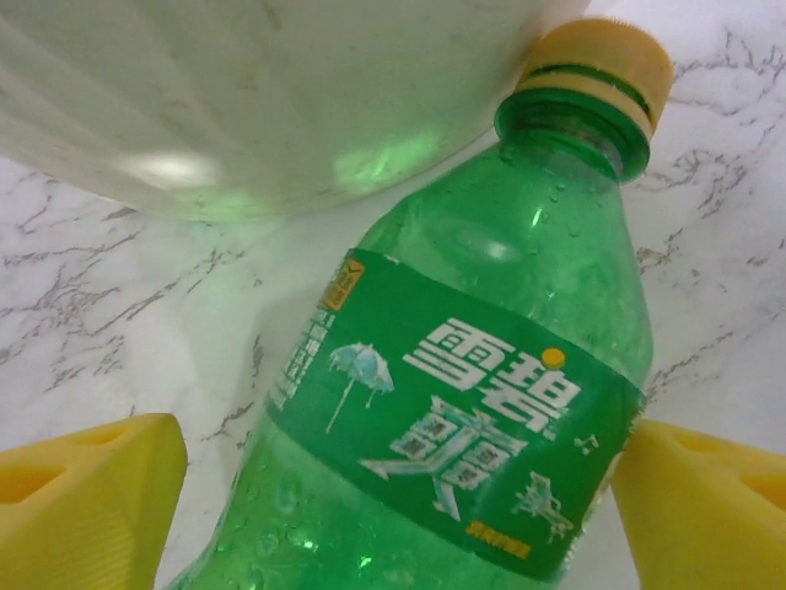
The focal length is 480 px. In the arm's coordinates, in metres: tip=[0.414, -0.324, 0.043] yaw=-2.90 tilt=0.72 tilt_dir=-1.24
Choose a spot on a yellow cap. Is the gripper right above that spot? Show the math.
Yellow cap: at (603, 68)
Spot straight below the gripper: (396, 442)
Error right in the image ≈ 0.040 m
Error up in the image ≈ 0.069 m
Image right, in the arm's axes = (cos(yaw), sin(yaw)) = (cos(-2.90), sin(-2.90)) = (-0.971, -0.239)
Image up, in the arm's axes = (-sin(yaw), cos(yaw)) = (0.239, -0.971)
Move = error right * image right + error up * image up = 0.040 * (-0.971, -0.239) + 0.069 * (0.239, -0.971) = (-0.022, -0.077) m
New position = tip + move = (0.414, -0.324) + (-0.022, -0.077) = (0.392, -0.401) m
Distance to move = sqrt((-0.022)^2 + (-0.077)^2) = 0.080 m
Lined up (within 0.02 m)? 0.080 >= 0.02, so no
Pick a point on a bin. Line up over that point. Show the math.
Bin: at (246, 98)
Spot straight below the gripper: (396, 442)
Error right in the image ≈ -0.021 m
Error up in the image ≈ 0.055 m
Image right, in the arm's axes = (cos(yaw), sin(yaw)) = (cos(-2.90), sin(-2.90)) = (-0.971, -0.239)
Image up, in the arm's axes = (-sin(yaw), cos(yaw)) = (0.239, -0.971)
Move = error right * image right + error up * image up = -0.021 * (-0.971, -0.239) + 0.055 * (0.239, -0.971) = (0.034, -0.048) m
New position = tip + move = (0.414, -0.324) + (0.034, -0.048) = (0.448, -0.372) m
Distance to move = sqrt(0.034^2 + (-0.048)^2) = 0.059 m
Lined up before moving (within 0.02 m)? 0.059 >= 0.02, so no
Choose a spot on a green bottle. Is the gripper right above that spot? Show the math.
Green bottle: at (467, 369)
Spot straight below the gripper: (396, 442)
Error right in the image ≈ 0.013 m
Error up in the image ≈ 0.013 m
Image right, in the arm's axes = (cos(yaw), sin(yaw)) = (cos(-2.90), sin(-2.90)) = (-0.971, -0.239)
Image up, in the arm's axes = (-sin(yaw), cos(yaw)) = (0.239, -0.971)
Move = error right * image right + error up * image up = 0.013 * (-0.971, -0.239) + 0.013 * (0.239, -0.971) = (-0.010, -0.016) m
New position = tip + move = (0.414, -0.324) + (-0.010, -0.016) = (0.404, -0.340) m
Distance to move = sqrt((-0.010)^2 + (-0.016)^2) = 0.019 m
Lined up (within 0.02 m)? 0.019 < 0.02, so yes
